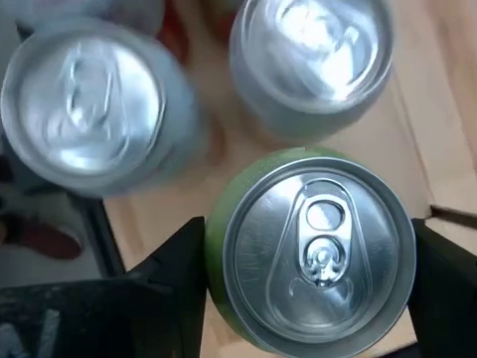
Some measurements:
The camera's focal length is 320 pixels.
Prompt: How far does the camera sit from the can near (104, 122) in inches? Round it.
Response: Looks like 4 inches.

